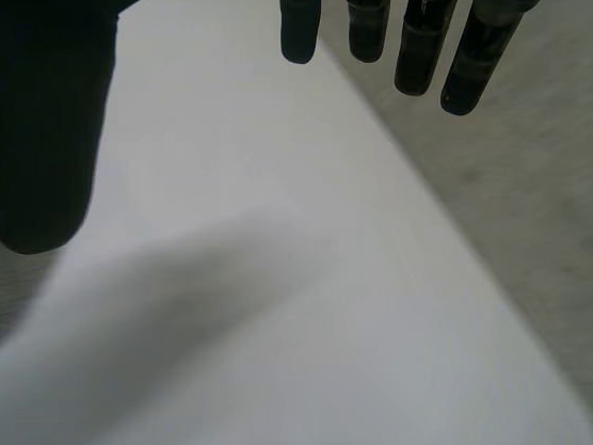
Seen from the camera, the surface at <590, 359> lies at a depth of 26 inches.
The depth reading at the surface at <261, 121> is 22 inches.
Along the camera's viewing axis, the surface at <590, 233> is 25 inches out.
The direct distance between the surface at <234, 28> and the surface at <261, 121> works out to 8 inches.
